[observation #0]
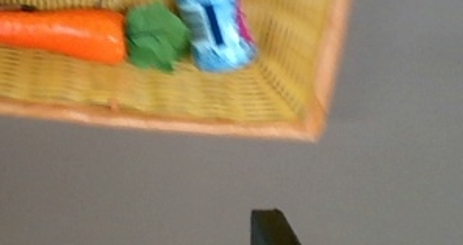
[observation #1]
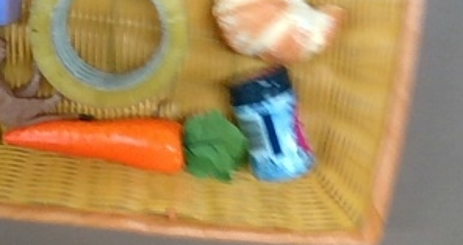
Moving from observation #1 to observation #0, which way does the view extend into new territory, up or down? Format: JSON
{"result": "down"}

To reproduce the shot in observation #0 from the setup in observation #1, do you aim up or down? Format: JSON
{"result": "down"}

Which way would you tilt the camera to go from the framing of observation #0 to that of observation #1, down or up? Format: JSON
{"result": "up"}

